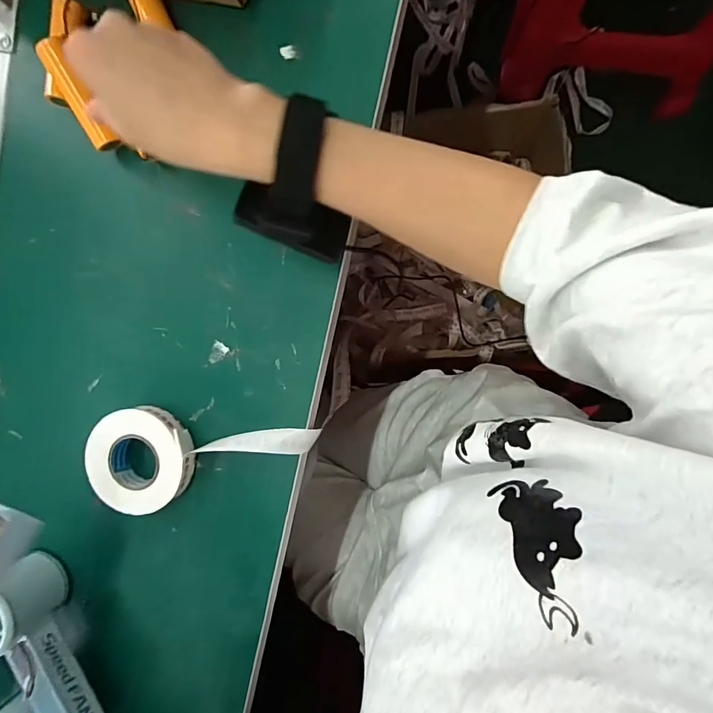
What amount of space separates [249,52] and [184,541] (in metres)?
0.375

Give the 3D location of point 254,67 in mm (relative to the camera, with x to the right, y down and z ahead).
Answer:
(-74, -209, 327)

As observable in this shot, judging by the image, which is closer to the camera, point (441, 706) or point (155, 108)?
point (441, 706)

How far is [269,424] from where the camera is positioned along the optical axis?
0.339 meters

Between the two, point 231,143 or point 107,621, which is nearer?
point 231,143

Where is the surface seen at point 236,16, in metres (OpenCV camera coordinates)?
(-0.087, -0.245, 0.326)

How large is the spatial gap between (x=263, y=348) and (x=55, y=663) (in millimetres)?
296

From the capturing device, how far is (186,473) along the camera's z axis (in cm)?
34.1

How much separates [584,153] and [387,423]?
0.840 m

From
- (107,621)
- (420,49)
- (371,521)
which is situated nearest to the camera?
(107,621)

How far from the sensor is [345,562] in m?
0.501

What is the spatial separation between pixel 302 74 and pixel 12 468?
392mm

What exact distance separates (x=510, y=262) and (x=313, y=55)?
214 millimetres

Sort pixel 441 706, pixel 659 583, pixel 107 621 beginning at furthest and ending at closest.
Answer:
pixel 107 621, pixel 441 706, pixel 659 583

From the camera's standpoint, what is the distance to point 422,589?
251 millimetres

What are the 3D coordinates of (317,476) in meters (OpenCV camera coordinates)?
(-0.047, 0.148, 0.544)

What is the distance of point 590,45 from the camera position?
809mm

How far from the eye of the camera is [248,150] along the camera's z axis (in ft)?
0.767

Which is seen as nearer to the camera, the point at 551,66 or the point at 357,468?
the point at 357,468

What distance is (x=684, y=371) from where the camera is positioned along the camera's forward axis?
0.165 metres

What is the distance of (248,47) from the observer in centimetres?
32.7

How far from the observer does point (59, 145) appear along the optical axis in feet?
1.193

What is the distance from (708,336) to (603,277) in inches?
2.45
